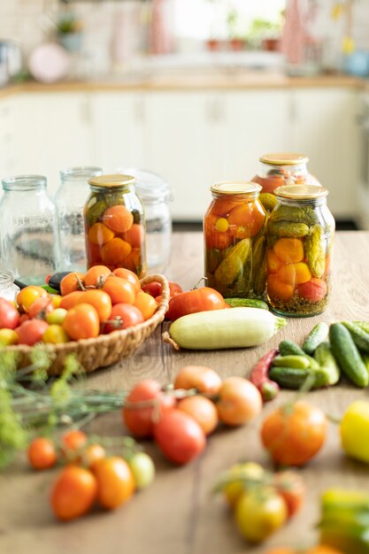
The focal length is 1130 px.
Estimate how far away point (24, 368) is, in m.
1.537
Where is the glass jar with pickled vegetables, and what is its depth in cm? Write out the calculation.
Location: (299, 250)
Endpoints: (297, 316), (302, 185)
Apparent size = sqrt((302 - 297)^2 + (316 - 185)^2) = 131 px
Physical size ≈ 20.2 cm
Distance from the camera = focal length * physical size / apparent size = 1130 * 20.2 / 131 = 174.2 cm
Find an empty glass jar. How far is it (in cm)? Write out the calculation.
Location: (73, 215)
Endpoints: (71, 270), (76, 167)
Apparent size = sqrt((76 - 71)^2 + (270 - 167)^2) = 103 px
Physical size ≈ 18.4 cm
Distance from the camera = focal length * physical size / apparent size = 1130 * 18.4 / 103 = 201.9 cm
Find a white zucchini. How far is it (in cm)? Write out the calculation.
Location: (225, 328)
Endpoints: (169, 333), (286, 322)
Apparent size = sqrt((286 - 169)^2 + (333 - 322)^2) = 118 px
Physical size ≈ 17.2 cm
Distance from the camera = focal length * physical size / apparent size = 1130 * 17.2 / 118 = 164.7 cm
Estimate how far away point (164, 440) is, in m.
1.371
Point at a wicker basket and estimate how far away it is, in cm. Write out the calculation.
Location: (103, 343)
Endpoints: (19, 366), (167, 308)
Apparent size = sqrt((167 - 19)^2 + (366 - 308)^2) = 159 px
Physical size ≈ 22.0 cm
Distance from the camera = focal length * physical size / apparent size = 1130 * 22.0 / 159 = 156.4 cm
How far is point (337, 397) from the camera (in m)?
1.535
